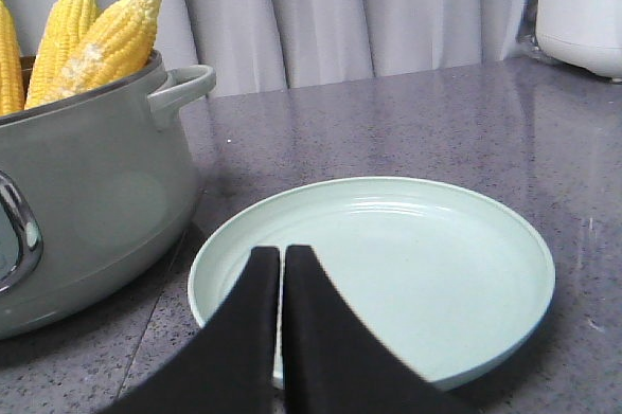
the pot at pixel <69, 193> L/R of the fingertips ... left
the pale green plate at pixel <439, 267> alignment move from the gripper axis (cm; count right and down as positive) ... 9.4, 10.4
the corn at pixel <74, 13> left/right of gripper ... left
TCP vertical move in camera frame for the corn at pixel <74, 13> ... up
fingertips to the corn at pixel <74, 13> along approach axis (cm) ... 34.0
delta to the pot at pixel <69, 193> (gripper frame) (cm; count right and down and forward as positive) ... -11.4, 5.2, 16.0
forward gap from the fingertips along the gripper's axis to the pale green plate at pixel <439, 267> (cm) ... 16.5
